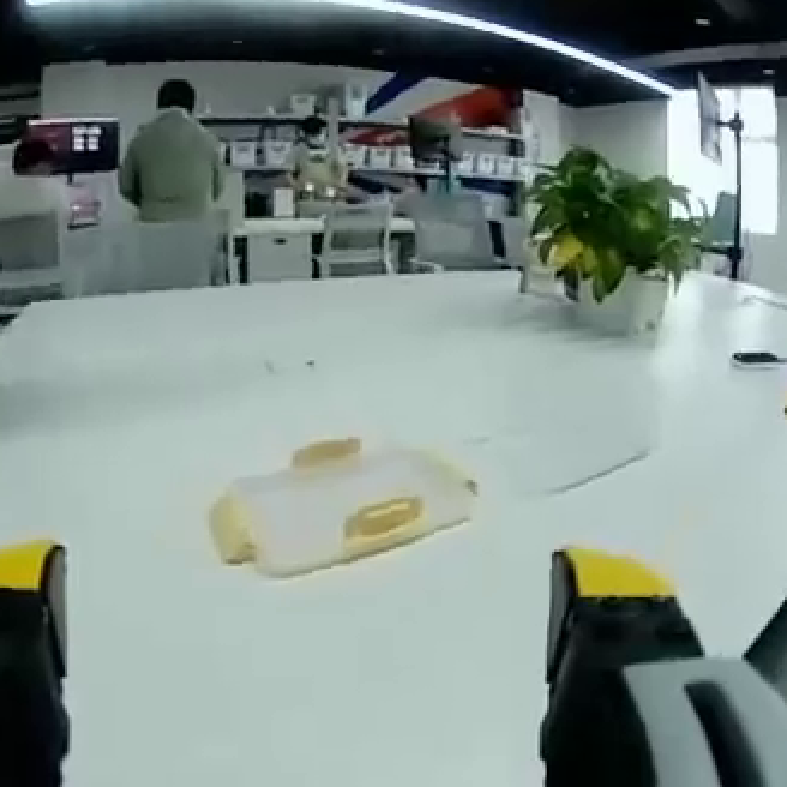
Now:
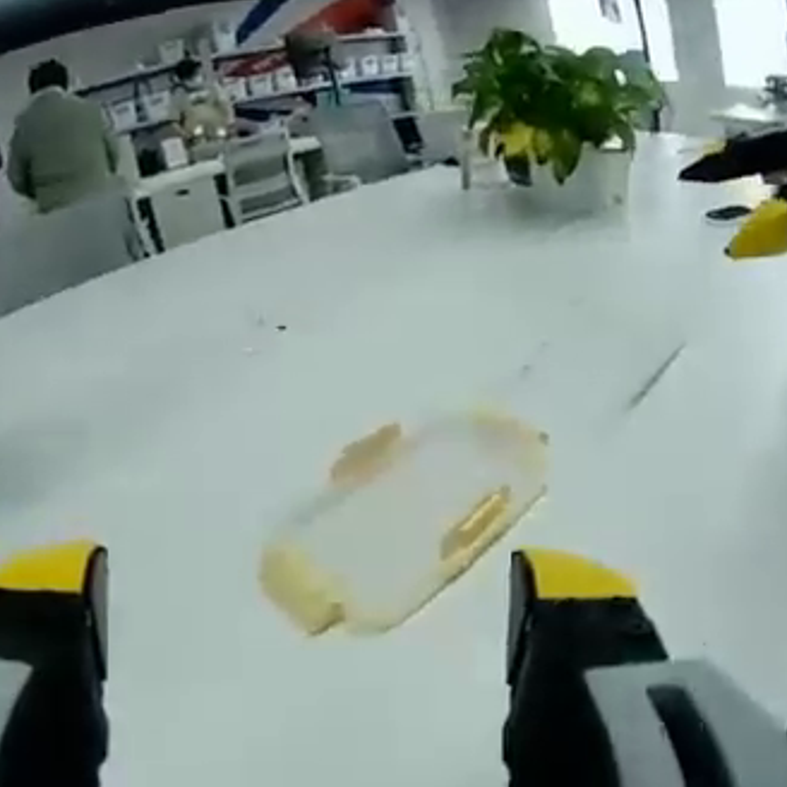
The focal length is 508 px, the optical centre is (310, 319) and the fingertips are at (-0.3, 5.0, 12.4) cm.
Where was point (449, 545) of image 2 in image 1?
[352, 527]
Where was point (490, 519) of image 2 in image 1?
[399, 522]
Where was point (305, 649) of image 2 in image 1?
[219, 571]
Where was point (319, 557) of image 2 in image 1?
[257, 515]
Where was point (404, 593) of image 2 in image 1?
[307, 556]
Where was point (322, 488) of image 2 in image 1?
[282, 468]
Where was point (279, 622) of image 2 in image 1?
[208, 547]
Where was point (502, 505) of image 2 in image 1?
[412, 514]
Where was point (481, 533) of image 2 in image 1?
[387, 530]
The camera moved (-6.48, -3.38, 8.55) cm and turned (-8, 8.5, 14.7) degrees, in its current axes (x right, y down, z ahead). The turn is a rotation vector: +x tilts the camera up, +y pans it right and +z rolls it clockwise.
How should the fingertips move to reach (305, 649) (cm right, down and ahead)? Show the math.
In image 1: (219, 571)
Lens distortion: too large to triangulate
Depth ≈ 22.4 cm
Right of the camera ≈ -0.2 cm
Down from the camera ≈ 17.2 cm
From the fingertips = (right, down, depth) - fingertips = (-0.2, 17.2, 22.4) - (-0.3, 5.0, 12.4) = (0.1, 12.2, 10.0) cm
Between the fingers? no
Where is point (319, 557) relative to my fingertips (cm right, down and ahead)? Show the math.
In image 1: (257, 515)
Lens distortion: large, but it has little effect on this depth
Corrected for the turn = (257, 515) rotated by (8, -8.5, -14.7) degrees = (226, 457)
Disparity in y = 457 - 557 = -100 px
Pixels from centre = 457 - 319 = 138 px
Depth = (focal length · move down - pixels from centre · move ahead) / disparity = (508 · (-3.38) - 138 · 8.55) / (-100) = (-1717.04 - 1179.9) / (-100) = -2896.94 / (-100) = 29.0 cm
Right of the camera ≈ 0.6 cm
Down from the camera ≈ 14.8 cm
From the fingertips = (right, down, depth) - fingertips = (0.6, 14.8, 29.0) - (-0.3, 5.0, 12.4) = (0.9, 9.8, 16.6) cm
Between the fingers? no
